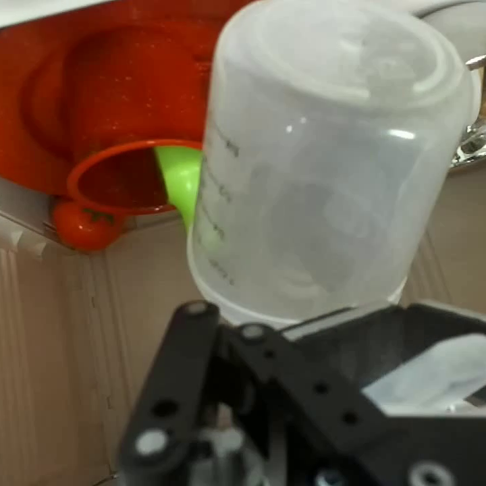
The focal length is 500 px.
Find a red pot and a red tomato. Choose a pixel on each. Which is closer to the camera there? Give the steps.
Red pot: pixel (132, 101), depth ≈ 25.8 cm
Red tomato: pixel (87, 225), depth ≈ 42.7 cm
Depths: 25.8 < 42.7
Closer to the camera: red pot
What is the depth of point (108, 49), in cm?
27.1
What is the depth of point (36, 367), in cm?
37.2
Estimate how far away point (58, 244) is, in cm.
43.5
